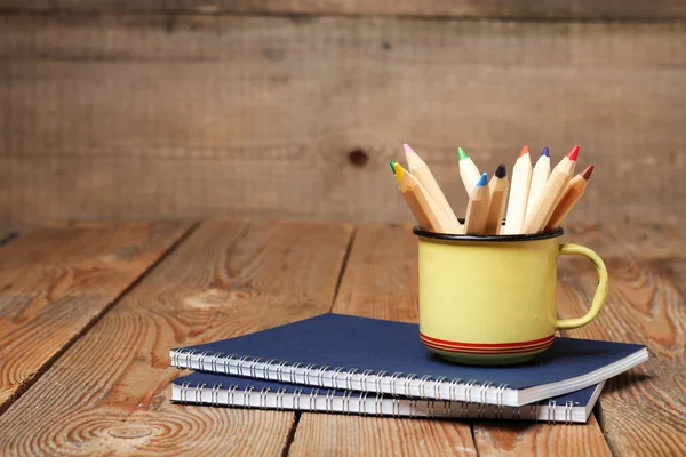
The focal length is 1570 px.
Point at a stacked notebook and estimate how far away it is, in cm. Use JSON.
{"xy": [391, 373], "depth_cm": 87.7}
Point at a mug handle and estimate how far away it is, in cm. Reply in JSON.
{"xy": [598, 290], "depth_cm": 93.1}
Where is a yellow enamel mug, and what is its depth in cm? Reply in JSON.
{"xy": [494, 294], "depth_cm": 89.0}
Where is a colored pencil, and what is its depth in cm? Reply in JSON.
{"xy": [431, 187], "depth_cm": 90.5}
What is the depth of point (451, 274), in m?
0.897
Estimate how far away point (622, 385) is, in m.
0.940
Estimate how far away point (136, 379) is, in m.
0.966
